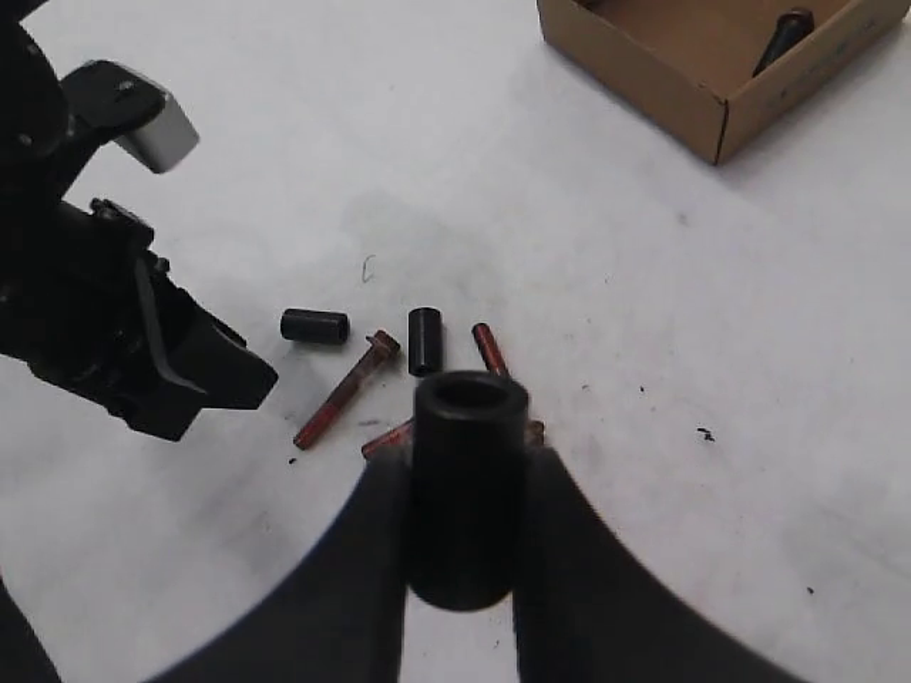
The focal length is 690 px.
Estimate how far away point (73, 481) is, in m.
0.39
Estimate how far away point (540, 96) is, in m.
0.44
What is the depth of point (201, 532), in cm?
36.1
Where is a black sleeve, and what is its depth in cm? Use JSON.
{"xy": [467, 475], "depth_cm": 10.2}
